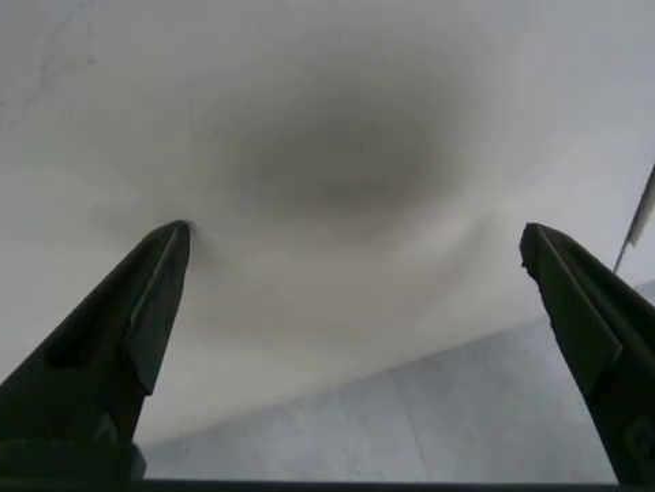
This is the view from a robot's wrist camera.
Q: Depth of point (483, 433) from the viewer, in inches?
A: Around 21.8 inches.
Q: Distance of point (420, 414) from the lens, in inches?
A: Around 22.8 inches.
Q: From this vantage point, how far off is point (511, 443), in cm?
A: Around 53.8 centimeters.
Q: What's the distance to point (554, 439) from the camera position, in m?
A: Around 0.517 meters.
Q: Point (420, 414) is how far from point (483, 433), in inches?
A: Around 3.1 inches.
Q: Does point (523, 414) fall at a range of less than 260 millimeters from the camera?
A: No.
